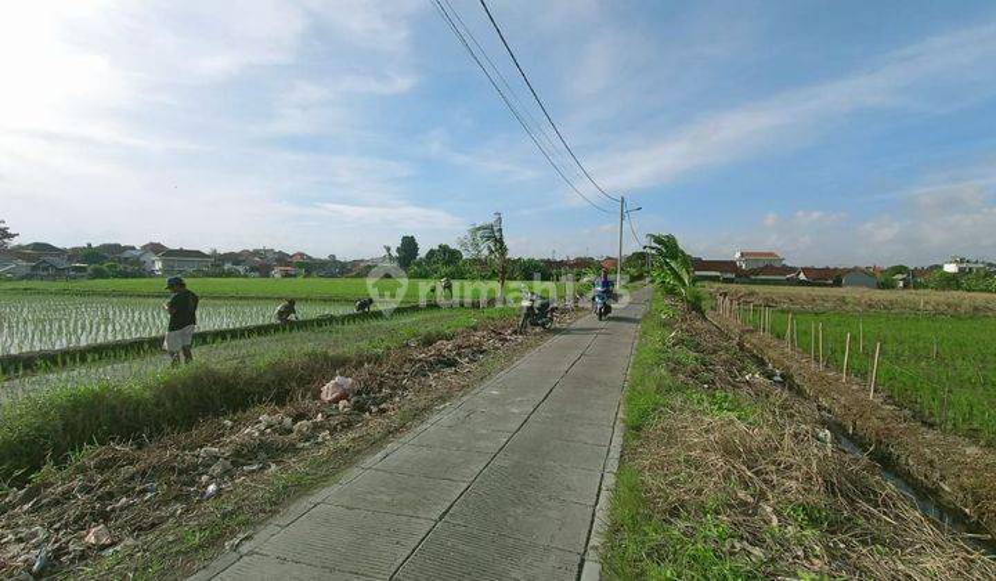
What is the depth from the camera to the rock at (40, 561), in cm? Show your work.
Opposite edges: (47, 546), (35, 576)
True size parallel to the image plane: about 18.6 cm
Size in the image = sqrt((47 - 35)^2 + (576 - 546)^2) = 32 px
Focal length: about 530 px
Depth = focal length * true size / size in the image = 530 * 18.6 / 32 = 308.1 cm
